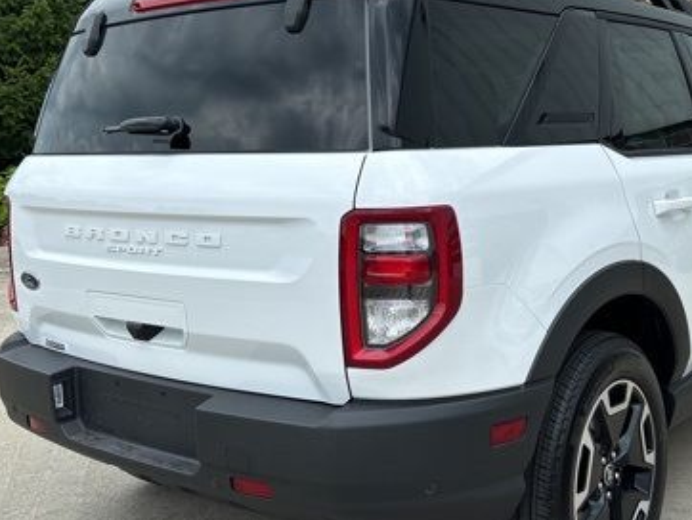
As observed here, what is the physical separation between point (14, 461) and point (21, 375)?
4.69 feet

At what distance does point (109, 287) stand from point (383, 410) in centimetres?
94

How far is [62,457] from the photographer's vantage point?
410 cm

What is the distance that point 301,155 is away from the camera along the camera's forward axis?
2.20m

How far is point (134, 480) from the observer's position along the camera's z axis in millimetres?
3789

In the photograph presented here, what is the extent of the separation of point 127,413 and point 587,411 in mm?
1269

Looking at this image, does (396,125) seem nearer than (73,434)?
Yes

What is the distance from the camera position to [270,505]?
2257mm

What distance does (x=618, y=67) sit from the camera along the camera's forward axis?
2832mm

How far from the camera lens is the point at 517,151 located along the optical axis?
90.7 inches

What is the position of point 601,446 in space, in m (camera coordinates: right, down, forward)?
(0.74, 0.54, 2.58)

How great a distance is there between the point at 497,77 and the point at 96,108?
1259 millimetres

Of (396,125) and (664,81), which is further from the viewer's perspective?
(664,81)

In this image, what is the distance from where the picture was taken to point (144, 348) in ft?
8.35

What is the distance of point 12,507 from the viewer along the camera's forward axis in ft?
11.9

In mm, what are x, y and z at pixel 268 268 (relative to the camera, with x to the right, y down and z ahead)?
(-186, 19, 2215)

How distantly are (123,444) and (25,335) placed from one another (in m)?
0.68

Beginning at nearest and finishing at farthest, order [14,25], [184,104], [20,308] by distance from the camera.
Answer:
[184,104] → [20,308] → [14,25]

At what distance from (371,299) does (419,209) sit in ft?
0.78

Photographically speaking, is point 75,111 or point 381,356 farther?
point 75,111

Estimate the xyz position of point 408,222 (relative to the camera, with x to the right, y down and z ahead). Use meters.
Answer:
(0.14, -0.09, 2.04)

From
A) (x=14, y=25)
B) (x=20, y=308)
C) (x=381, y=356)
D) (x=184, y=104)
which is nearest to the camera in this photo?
(x=381, y=356)

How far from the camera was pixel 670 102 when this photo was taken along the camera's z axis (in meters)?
3.09
